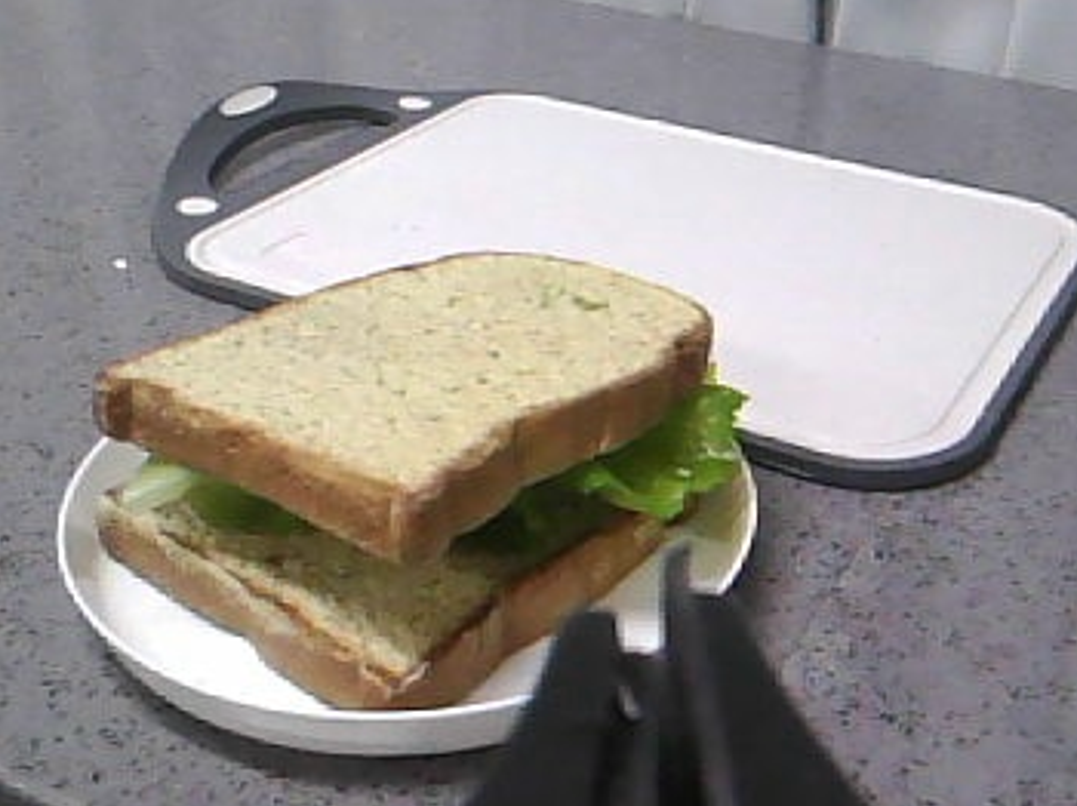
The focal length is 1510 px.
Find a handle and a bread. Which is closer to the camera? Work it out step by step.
Handle: pixel (275, 109), depth ≈ 68.0 cm
Bread: pixel (398, 401), depth ≈ 36.3 cm
Compare the depths: 36.3 < 68.0
Answer: bread
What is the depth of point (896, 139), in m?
0.731
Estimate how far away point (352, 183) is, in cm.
64.1
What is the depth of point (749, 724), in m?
0.092
